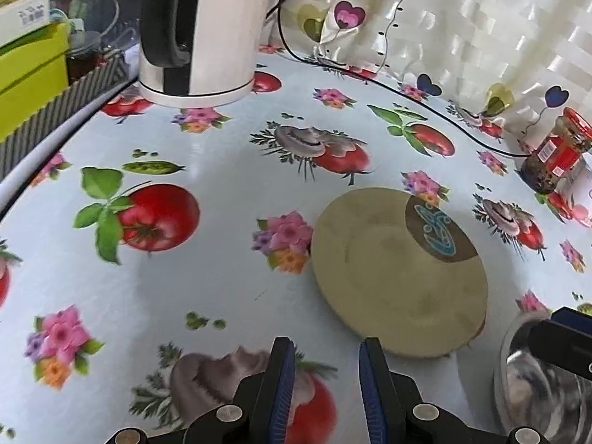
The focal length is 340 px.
In the wrist camera image, does the white electric kettle @ 188,38 need to be moved right or left to be at the beige plate @ 396,267? -> right
Which direction in the image, down or up, should the white electric kettle @ 188,38 be moved toward the beige plate @ 396,267? -> down
Is the measured width of the beige plate @ 396,267 above 3 inches? Yes or no? -> yes
